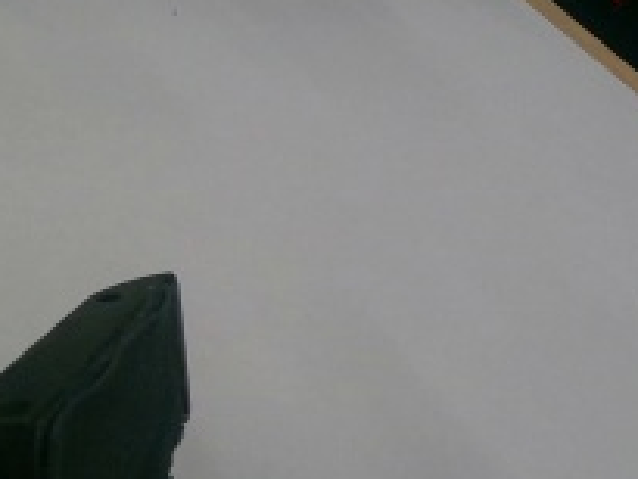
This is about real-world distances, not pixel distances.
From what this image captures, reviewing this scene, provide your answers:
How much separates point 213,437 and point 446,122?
0.196 m

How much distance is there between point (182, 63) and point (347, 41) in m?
0.093

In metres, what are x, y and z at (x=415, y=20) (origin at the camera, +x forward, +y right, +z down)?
(0.378, 0.055, -0.122)

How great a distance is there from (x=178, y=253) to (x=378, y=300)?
0.063 metres

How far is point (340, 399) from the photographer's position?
7.34 inches

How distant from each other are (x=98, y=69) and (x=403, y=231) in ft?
0.402

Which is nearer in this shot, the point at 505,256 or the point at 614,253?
the point at 505,256

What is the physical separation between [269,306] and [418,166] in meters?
0.108

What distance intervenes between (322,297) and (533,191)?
0.134m

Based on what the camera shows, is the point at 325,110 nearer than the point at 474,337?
No

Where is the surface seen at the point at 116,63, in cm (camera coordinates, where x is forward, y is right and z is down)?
(25.7, -7.2, -6.4)

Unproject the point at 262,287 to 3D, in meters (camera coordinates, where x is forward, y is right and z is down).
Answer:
(0.205, -0.016, 0.015)

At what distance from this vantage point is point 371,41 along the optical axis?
33.9cm

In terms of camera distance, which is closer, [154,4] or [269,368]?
[269,368]

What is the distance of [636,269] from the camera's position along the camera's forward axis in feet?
0.925

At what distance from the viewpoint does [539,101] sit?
1.189ft

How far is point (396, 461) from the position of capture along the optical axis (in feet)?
0.585

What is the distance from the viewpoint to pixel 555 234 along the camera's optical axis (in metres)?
0.279

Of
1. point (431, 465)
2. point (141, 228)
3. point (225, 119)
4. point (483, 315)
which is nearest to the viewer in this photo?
point (431, 465)

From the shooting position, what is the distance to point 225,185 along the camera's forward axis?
0.759 feet

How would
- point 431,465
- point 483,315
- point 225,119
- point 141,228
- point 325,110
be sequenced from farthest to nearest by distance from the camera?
point 325,110, point 225,119, point 483,315, point 141,228, point 431,465

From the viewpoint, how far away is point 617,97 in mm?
406

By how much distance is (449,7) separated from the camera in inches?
16.03
